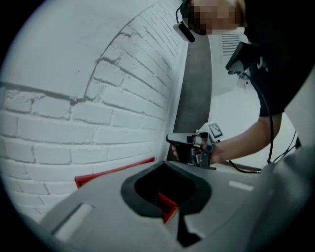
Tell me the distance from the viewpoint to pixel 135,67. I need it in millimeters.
223 mm.
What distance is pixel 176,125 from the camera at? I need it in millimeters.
471 mm.
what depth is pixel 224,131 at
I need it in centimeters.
209.5 cm.
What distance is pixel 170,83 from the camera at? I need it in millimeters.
404 mm.
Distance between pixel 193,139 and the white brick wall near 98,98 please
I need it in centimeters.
29.9 cm.
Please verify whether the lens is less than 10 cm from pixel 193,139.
No.
